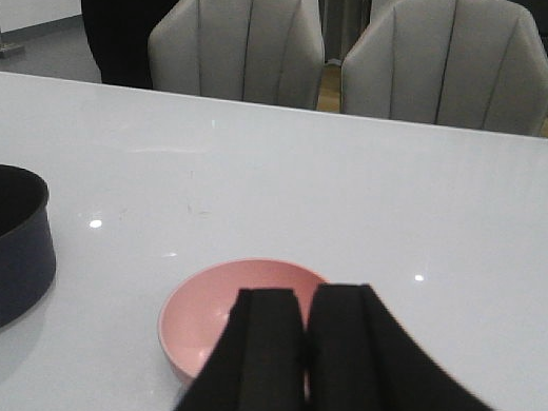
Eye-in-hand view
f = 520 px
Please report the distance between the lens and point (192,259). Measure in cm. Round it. 52 centimetres.
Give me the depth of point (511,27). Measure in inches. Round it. Close to 44 inches.
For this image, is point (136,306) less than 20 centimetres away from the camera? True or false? false
